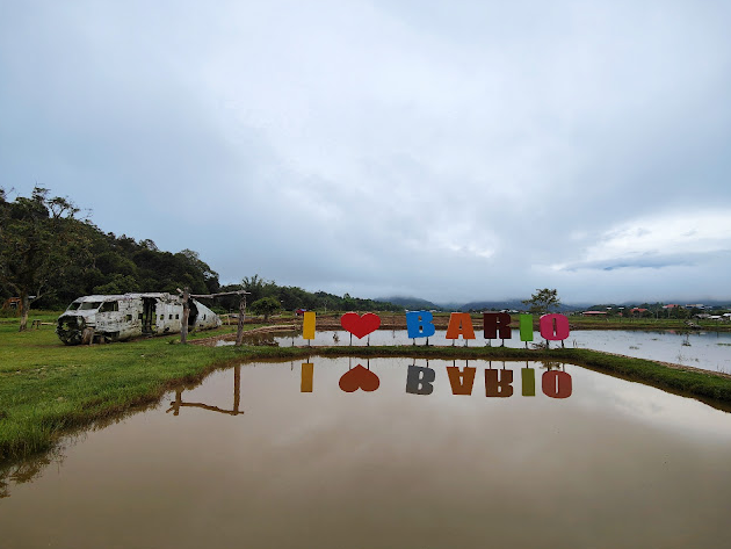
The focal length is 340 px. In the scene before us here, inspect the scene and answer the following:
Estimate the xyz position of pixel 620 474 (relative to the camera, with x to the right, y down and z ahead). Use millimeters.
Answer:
(4225, 3325, 5594)

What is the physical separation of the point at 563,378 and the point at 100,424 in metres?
14.7

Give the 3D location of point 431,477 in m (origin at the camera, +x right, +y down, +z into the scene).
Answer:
(1.04, 3.22, 5.31)

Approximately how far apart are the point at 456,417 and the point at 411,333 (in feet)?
34.8

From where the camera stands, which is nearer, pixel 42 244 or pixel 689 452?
pixel 689 452

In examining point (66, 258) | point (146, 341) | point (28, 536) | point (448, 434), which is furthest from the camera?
point (66, 258)

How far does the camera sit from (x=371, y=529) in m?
4.17

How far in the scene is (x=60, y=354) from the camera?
46.2 ft

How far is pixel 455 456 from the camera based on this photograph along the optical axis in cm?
607

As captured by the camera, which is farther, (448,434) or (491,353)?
(491,353)

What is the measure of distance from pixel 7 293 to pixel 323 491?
167ft

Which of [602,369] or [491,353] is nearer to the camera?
[602,369]

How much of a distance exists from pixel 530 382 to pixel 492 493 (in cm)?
874

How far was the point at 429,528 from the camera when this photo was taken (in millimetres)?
4205

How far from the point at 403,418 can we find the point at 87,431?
6.85 metres

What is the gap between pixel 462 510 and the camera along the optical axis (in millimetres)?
4550

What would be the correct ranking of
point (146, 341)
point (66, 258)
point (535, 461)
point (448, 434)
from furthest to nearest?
1. point (66, 258)
2. point (146, 341)
3. point (448, 434)
4. point (535, 461)

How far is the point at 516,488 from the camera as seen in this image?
5.10 metres

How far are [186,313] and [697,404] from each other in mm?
22201

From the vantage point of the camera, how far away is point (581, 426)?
7.76 m

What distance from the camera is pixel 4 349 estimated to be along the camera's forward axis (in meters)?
14.9

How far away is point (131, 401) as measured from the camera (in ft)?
28.7

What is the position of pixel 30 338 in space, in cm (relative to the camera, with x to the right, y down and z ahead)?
(-1936, 374, 1945)
